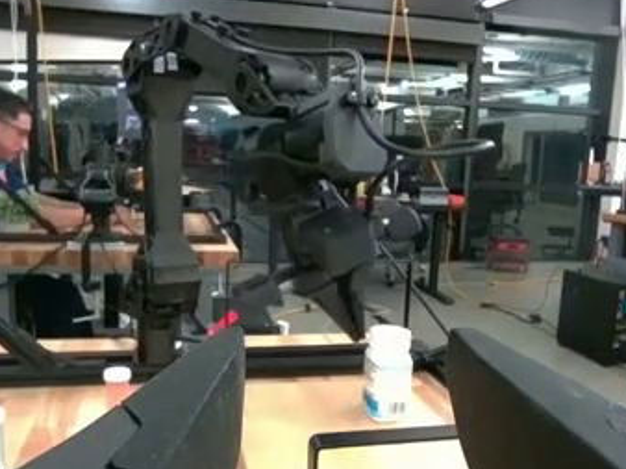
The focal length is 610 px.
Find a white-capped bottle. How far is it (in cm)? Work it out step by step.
Location: (388, 392)
Edge pixels: (365, 373), (412, 373)
Apparent span = 412 - 365 = 47 px
Real span ≈ 4.5 cm
Depth = focal length · real span / apparent span = 610 · 4.5 / 47 = 58.4 cm
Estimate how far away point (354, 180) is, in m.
0.486
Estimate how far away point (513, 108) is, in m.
4.925
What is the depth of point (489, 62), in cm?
487.5
